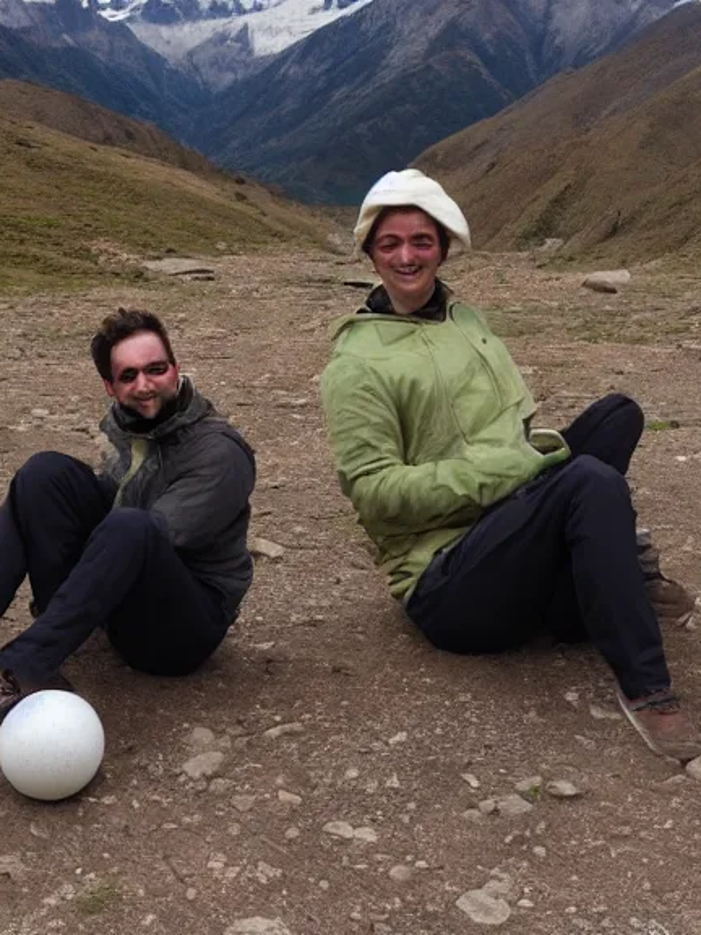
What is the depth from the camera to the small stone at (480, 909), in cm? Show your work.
Opposite edges: (458, 897), (508, 919)
Real size across the line of sight ≈ 17.5 cm
Size in the image = √((508 - 458)² + (919 - 897)²) = 55 px
Focal length ≈ 1160 px
Depth = focal length × real size / size in the image = 1160 × 17.5 / 55 = 369.1 cm
